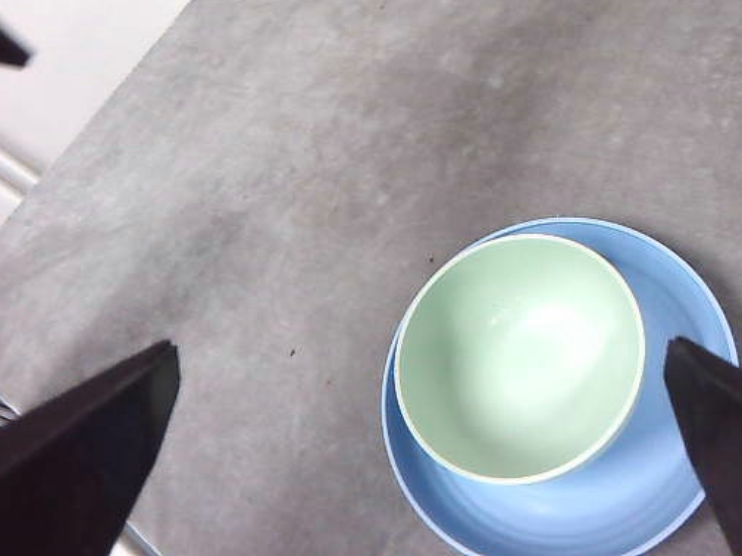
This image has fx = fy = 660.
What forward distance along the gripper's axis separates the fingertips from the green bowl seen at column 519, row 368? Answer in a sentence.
Moving straight along its axis, the tool tip reaches the level of the green bowl after 22.9 cm.

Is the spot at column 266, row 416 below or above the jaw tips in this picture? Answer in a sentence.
In the picture, the spot at column 266, row 416 is below the jaw tips.

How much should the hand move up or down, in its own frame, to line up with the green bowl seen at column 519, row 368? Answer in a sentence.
The TCP, moving up or down in gripper coordinates to center on the green bowl seen at column 519, row 368, needs to go 16.5 cm down.

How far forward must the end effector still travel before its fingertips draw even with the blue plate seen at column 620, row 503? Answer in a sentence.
The axial distance from the jaws to the blue plate is 15.2 cm.

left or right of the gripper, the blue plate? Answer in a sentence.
The blue plate is positioned to the gripper's right.

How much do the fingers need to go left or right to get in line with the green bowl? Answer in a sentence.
The side offset from the fingertips to the green bowl works out to 5.8 cm right.

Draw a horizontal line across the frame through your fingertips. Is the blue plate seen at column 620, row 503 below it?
Yes.

